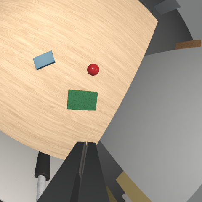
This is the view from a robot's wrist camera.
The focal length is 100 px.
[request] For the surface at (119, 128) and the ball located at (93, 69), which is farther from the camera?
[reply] I'd go with the surface at (119, 128).
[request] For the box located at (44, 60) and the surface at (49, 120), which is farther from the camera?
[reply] I'd go with the surface at (49, 120).
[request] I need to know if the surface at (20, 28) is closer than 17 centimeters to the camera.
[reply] No
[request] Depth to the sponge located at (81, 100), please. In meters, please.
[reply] It's 0.360 meters away.
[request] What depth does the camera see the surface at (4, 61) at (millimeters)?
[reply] Maybe 229 millimeters.
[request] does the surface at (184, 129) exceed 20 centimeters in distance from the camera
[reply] Yes
